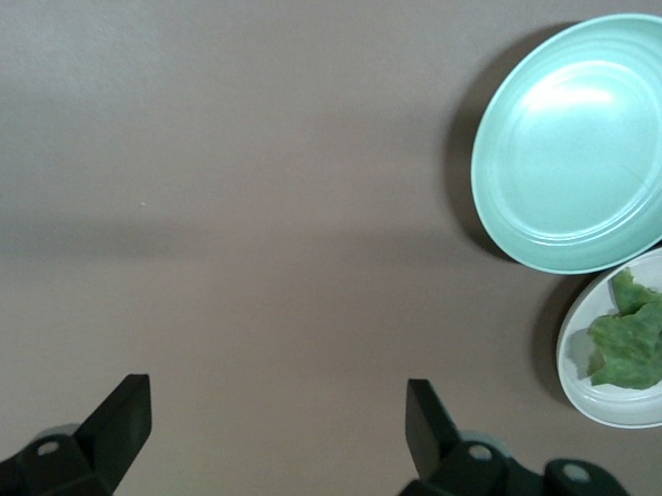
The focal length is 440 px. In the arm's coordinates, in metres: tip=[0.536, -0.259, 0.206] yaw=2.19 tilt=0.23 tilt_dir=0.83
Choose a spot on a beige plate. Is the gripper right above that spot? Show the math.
Beige plate: at (607, 404)
Where the gripper would land: (280, 231)
Offset right in the image ~ 0.318 m
Offset up in the image ~ -0.188 m
Image right, in the arm's axes = (cos(yaw), sin(yaw)) = (cos(2.19), sin(2.19)) = (-0.580, 0.814)
Image up, in the arm's axes = (-sin(yaw), cos(yaw)) = (-0.814, -0.580)
Move = offset right * image right + offset up * image up = 0.318 * (-0.580, 0.814) + (-0.188) * (-0.814, -0.580) = (-0.031, 0.368) m
Target = tip + move = (0.536, -0.259) + (-0.031, 0.368) = (0.505, 0.109) m
Length of the move = sqrt((-0.031)**2 + 0.368**2) = 0.369 m
Lined up (within 0.02 m)? 0.369 >= 0.02, so no
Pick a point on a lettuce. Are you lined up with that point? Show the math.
Lettuce: at (628, 341)
Where the gripper would land: (280, 231)
Offset right in the image ~ 0.317 m
Offset up in the image ~ -0.113 m
Image right, in the arm's axes = (cos(yaw), sin(yaw)) = (cos(2.19), sin(2.19)) = (-0.580, 0.814)
Image up, in the arm's axes = (-sin(yaw), cos(yaw)) = (-0.814, -0.580)
Move = offset right * image right + offset up * image up = 0.317 * (-0.580, 0.814) + (-0.113) * (-0.814, -0.580) = (-0.092, 0.324) m
Target = tip + move = (0.536, -0.259) + (-0.092, 0.324) = (0.444, 0.065) m
Length of the move = sqrt((-0.092)**2 + 0.324**2) = 0.337 m
Lined up (within 0.02 m)? 0.337 >= 0.02, so no
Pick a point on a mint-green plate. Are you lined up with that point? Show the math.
Mint-green plate: at (572, 152)
Where the gripper would land: (280, 231)
Offset right in the image ~ 0.239 m
Offset up in the image ~ 0.062 m
Image right, in the arm's axes = (cos(yaw), sin(yaw)) = (cos(2.19), sin(2.19)) = (-0.580, 0.814)
Image up, in the arm's axes = (-sin(yaw), cos(yaw)) = (-0.814, -0.580)
Move = offset right * image right + offset up * image up = 0.239 * (-0.580, 0.814) + 0.062 * (-0.814, -0.580) = (-0.189, 0.159) m
Target = tip + move = (0.536, -0.259) + (-0.189, 0.159) = (0.347, -0.100) m
Length of the move = sqrt((-0.189)**2 + 0.159**2) = 0.247 m
Lined up (within 0.02 m)? 0.247 >= 0.02, so no
